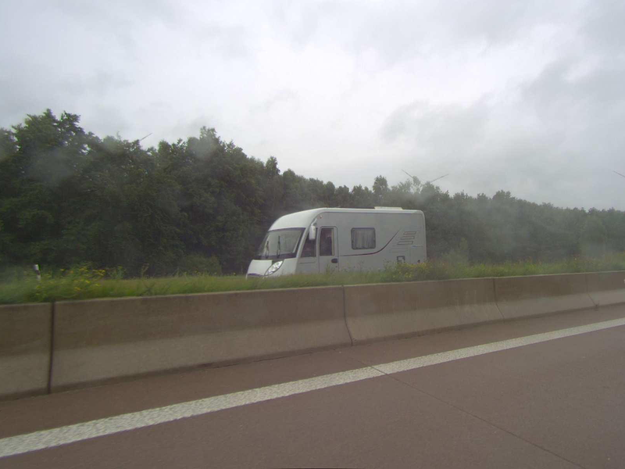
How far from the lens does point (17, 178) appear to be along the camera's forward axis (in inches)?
1499

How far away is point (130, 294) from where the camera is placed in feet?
14.4

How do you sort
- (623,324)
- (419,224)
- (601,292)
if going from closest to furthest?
1. (623,324)
2. (601,292)
3. (419,224)

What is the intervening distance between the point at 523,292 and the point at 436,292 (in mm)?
2570

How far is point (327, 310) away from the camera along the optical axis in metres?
5.42

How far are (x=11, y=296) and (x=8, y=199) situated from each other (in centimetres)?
4217

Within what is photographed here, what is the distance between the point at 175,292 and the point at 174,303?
16cm

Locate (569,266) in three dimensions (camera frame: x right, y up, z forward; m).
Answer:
(6.21, -0.74, 9.15)

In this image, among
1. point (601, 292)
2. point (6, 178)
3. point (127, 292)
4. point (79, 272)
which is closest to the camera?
point (79, 272)

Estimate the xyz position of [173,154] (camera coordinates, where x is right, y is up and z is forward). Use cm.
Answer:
(-1859, 1028, 5199)

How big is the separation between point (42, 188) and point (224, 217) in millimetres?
19823

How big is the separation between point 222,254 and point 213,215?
198 inches

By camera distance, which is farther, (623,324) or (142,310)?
(623,324)

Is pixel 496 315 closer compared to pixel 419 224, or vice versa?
pixel 496 315

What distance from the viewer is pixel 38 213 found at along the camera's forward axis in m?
37.7

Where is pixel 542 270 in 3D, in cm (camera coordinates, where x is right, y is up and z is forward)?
(523, -78, 864)

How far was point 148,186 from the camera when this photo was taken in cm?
4083

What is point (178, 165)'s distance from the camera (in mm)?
51622

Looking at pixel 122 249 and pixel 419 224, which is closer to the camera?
pixel 419 224

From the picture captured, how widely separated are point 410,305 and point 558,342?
2.15 meters

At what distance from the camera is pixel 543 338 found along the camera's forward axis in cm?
587

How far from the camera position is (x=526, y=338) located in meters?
5.86

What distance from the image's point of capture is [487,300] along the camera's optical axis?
722cm
